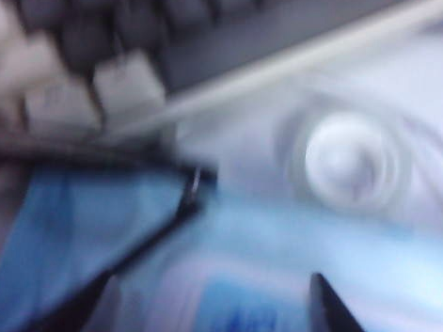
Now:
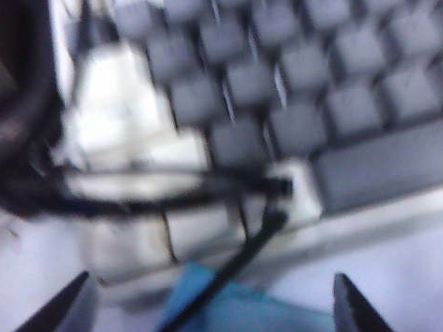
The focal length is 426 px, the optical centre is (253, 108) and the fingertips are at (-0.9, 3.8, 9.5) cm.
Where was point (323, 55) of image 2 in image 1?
out of view
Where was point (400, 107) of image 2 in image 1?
[223, 5]
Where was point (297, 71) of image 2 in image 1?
out of view
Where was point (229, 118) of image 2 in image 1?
[79, 22]
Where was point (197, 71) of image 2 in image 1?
out of view
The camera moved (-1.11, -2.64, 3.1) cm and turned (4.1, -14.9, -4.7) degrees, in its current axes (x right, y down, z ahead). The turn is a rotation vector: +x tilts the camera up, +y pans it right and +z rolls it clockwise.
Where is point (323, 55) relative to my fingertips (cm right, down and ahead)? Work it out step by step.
In image 1: out of view, so can't triangulate
Depth ≈ 14.0 cm
Right of the camera = (x - centre x) · depth / focal length = (323 - 253) · 14.0 / 426 = 2.3 cm
Down from the camera = (y - centre y) · depth / focal length = (55 - 108) · 14.0 / 426 = -1.7 cm
From the fingertips = (right, down, depth) - fingertips = (2.3, -1.7, 14.0) - (-0.9, 3.8, 9.5) = (3.2, -5.5, 4.5) cm
Between the fingers? no
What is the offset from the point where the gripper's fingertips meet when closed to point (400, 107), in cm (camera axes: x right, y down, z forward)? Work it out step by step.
In image 1: (223, 5)
Lens distortion: small
Corrected for the turn = (223, 5) rotated by (-4.1, 14.9, 4.7) degrees = (342, 38)
Shift in y = 38 - 107 = -69 px
Pixels from centre = 38 - 108 = -70 px
Depth = (focal length · move down - pixels from centre · move ahead) / shift = (426 · (-2.64) - (-70) · 3.1) / (-69) = (-1124.64 - (-217)) / (-69) = -907.64 / (-69) = 13.2 cm
Right of the camera = (x - centre x) · depth / focal length = (400 - 253) · 13.2 / 426 = 4.6 cm
Down from the camera = (y - centre y) · depth / focal length = (107 - 108) · 13.2 / 426 = 0.0 cm
From the fingertips = (right, down, depth) - fingertips = (4.6, 0.0, 13.2) - (-0.9, 3.8, 9.5) = (5.5, -3.8, 3.7) cm
Between the fingers? no
